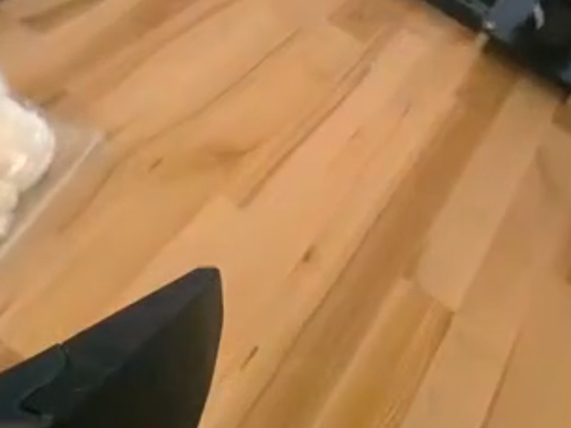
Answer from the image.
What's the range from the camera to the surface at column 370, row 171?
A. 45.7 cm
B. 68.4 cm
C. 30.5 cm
A
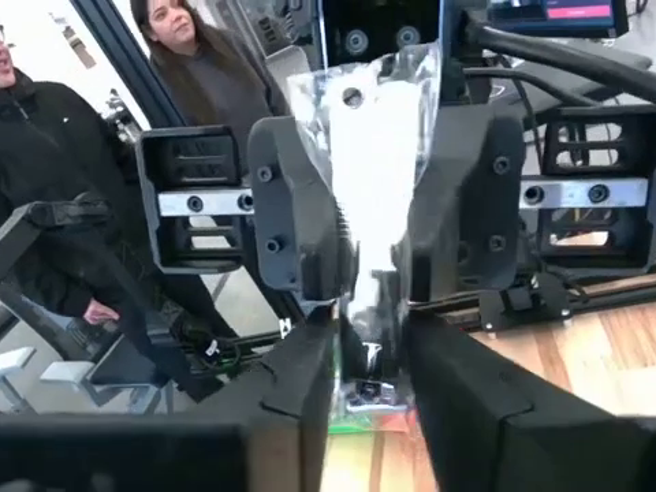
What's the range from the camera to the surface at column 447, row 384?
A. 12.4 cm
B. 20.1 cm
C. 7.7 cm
C
